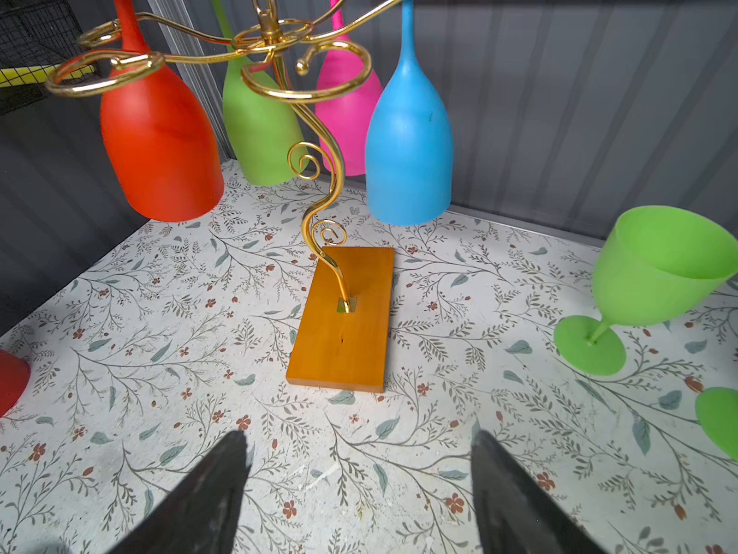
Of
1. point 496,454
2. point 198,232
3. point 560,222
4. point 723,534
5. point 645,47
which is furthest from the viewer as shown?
point 198,232

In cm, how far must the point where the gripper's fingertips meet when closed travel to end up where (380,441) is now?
27.8

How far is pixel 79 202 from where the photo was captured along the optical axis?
1.864 ft

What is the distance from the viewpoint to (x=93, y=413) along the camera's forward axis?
0.397m

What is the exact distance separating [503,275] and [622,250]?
20.1 cm

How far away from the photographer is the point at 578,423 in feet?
1.109

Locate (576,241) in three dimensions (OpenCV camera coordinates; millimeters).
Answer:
(324, -53, 491)

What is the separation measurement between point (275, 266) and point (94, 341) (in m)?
0.290

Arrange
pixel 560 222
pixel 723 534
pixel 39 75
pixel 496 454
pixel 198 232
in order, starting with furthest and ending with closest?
pixel 198 232 → pixel 560 222 → pixel 39 75 → pixel 723 534 → pixel 496 454

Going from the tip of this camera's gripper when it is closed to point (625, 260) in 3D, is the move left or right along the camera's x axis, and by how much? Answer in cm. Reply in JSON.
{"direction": "right", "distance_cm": 21.7}

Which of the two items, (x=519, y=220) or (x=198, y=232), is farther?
(x=198, y=232)

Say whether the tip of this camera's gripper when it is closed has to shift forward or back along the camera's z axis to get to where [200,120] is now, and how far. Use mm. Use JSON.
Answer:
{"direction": "forward", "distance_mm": 133}

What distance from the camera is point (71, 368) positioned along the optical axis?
0.442 m

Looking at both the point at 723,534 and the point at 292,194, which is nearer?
the point at 723,534

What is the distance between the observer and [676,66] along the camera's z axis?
338 millimetres

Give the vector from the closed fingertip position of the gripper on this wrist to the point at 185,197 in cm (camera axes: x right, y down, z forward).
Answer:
(-14.4, -10.8, 14.5)

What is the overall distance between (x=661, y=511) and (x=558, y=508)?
35.0 cm

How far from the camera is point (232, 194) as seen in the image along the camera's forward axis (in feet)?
2.203

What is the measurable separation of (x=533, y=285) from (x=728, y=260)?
0.668 ft

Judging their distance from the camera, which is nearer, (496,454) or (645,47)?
(496,454)

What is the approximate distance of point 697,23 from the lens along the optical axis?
0.312m

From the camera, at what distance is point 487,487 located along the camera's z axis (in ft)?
0.279

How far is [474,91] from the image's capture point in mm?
445

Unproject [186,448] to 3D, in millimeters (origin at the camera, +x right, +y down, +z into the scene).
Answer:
(-214, 187, 360)

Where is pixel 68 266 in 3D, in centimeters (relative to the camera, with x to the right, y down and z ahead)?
(-57.8, -2.0, 58.1)

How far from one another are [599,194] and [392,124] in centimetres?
38.8

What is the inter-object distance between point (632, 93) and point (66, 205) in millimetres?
891
